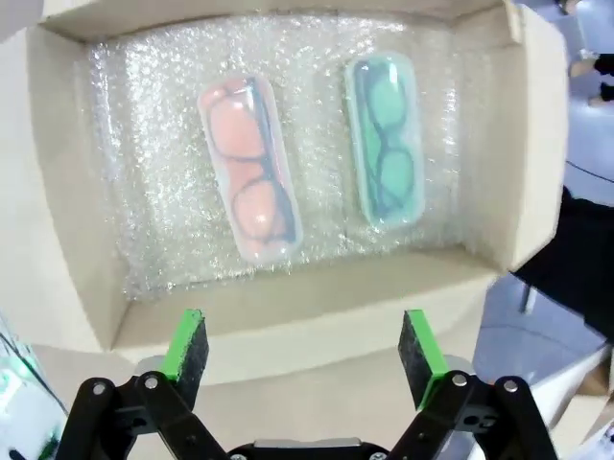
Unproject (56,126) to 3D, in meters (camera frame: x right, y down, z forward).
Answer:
(-0.175, -0.077, 0.187)

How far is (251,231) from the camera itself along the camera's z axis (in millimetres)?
315

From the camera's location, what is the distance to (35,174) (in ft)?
0.564

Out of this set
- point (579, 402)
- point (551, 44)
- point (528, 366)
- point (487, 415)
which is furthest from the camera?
point (528, 366)

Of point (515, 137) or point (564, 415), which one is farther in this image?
point (564, 415)

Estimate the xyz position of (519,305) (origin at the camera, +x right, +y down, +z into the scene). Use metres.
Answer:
(1.186, 0.385, 1.665)

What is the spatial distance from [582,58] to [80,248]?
207.6 cm

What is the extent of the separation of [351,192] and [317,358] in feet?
0.540

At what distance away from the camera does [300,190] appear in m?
0.314

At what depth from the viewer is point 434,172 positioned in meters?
0.323

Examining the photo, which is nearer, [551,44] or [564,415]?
[551,44]

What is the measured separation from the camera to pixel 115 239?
27.9cm

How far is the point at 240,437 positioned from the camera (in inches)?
16.47

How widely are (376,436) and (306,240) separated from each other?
0.361 meters

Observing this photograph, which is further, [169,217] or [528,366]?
[528,366]

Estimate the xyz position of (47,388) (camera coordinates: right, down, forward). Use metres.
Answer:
(-0.509, 0.298, 0.493)

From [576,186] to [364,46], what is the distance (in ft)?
6.122

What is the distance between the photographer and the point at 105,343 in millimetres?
228

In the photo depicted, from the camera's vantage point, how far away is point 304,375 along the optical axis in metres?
0.399

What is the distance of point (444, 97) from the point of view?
30.3 centimetres

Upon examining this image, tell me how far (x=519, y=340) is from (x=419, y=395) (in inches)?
85.55

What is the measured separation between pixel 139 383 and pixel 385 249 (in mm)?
288

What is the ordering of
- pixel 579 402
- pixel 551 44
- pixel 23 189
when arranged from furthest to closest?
1. pixel 579 402
2. pixel 551 44
3. pixel 23 189
